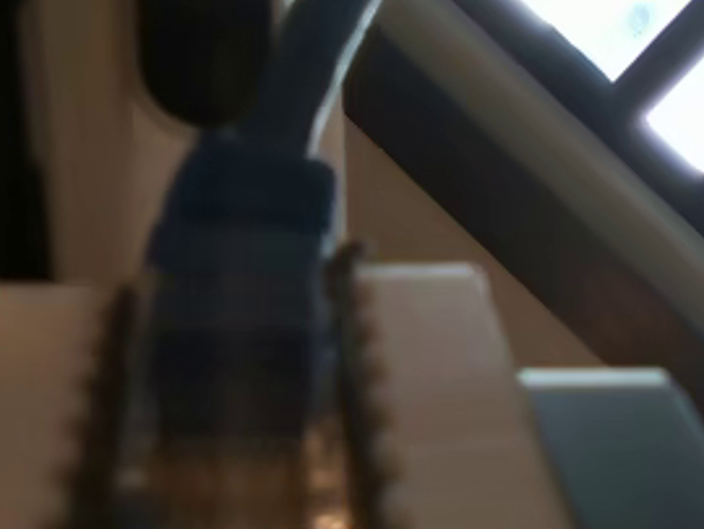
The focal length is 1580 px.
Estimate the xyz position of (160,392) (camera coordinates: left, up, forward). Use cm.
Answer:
(1.3, -0.8, 10.5)

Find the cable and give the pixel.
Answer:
[246,340]

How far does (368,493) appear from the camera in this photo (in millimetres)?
86

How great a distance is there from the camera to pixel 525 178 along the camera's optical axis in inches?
98.52

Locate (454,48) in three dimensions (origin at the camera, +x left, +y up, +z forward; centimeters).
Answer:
(-15.8, 33.4, 248.7)

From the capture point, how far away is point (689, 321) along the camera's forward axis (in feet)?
8.19

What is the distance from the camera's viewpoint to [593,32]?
2.62 m

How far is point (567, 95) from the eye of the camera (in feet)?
8.50

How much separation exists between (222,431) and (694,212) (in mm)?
2544

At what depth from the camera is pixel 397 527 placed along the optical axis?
0.08m

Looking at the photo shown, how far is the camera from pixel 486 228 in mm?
2555

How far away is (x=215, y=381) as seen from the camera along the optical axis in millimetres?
105
